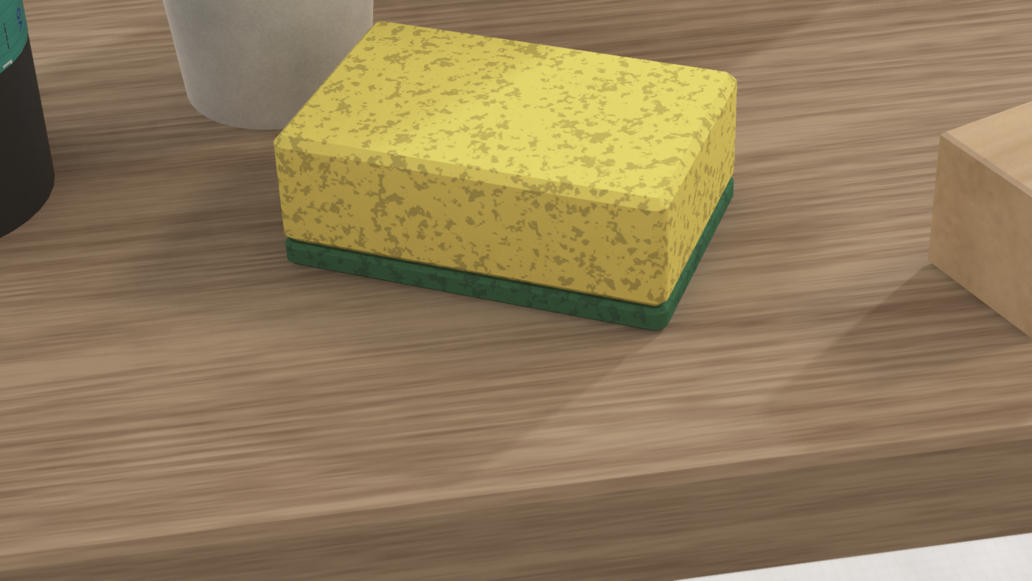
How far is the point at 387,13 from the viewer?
1.912 feet

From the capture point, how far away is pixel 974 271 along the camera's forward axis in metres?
0.462

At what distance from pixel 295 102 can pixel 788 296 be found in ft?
0.458

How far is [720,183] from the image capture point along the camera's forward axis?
485 mm

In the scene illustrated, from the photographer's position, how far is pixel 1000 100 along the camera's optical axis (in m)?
0.534

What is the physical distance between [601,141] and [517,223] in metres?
0.026

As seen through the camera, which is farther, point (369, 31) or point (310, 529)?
point (369, 31)

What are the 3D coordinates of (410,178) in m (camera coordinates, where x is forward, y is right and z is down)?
(0.458, -0.023, -0.024)

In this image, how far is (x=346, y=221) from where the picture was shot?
0.471m

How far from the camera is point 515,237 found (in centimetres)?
45.7

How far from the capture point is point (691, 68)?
1.590 ft

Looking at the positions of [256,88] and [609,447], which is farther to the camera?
[256,88]

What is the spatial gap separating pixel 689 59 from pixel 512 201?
0.400ft

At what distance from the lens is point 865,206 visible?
49.7cm

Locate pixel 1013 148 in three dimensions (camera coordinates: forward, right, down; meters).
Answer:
(0.450, 0.106, -0.030)

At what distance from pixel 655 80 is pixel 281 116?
104 millimetres

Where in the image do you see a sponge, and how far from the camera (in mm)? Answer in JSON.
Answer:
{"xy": [511, 172], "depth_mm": 450}

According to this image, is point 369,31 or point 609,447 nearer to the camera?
point 609,447
